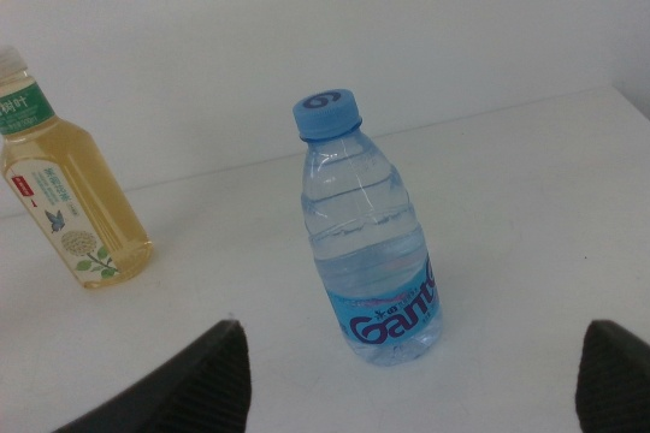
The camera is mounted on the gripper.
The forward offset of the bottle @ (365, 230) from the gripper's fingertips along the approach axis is 16.4 centimeters.
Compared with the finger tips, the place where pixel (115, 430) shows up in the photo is lower.
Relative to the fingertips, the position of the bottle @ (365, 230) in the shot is higher.
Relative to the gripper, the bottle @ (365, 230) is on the left.
